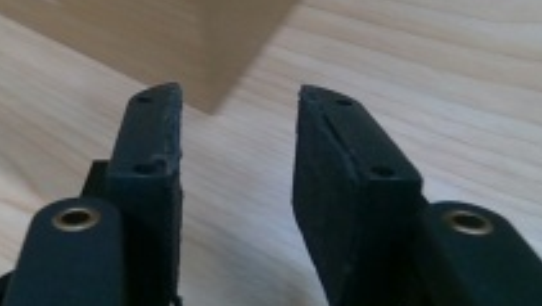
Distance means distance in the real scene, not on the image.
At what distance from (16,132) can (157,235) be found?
0.283 feet

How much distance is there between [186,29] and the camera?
12.3cm

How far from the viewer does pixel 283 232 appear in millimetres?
129

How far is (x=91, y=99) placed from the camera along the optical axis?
14.9 cm

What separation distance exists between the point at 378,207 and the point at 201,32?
0.06 m

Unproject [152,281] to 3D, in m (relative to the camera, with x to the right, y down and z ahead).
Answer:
(-0.017, 0.018, 0.079)

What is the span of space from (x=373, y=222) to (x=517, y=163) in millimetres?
77

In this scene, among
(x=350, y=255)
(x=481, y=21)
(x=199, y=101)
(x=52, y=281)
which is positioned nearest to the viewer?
(x=52, y=281)

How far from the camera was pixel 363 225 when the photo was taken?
77 mm

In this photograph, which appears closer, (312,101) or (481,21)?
(312,101)

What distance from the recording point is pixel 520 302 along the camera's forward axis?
0.203 ft

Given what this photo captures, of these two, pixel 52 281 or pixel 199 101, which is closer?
pixel 52 281

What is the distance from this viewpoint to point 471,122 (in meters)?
0.15

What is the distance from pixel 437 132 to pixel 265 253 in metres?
0.05

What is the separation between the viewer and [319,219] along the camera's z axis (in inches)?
3.53

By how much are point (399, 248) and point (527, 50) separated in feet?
0.34

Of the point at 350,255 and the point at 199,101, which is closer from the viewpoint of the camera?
the point at 350,255

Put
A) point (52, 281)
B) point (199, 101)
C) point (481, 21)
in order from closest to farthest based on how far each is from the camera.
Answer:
point (52, 281) → point (199, 101) → point (481, 21)

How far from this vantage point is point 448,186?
13.7cm

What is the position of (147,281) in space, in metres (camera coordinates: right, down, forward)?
(-0.018, 0.018, 0.079)

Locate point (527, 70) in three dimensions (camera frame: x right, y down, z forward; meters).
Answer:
(0.066, -0.022, 0.155)

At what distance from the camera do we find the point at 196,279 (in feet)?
0.40

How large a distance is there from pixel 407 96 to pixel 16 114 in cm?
10.5
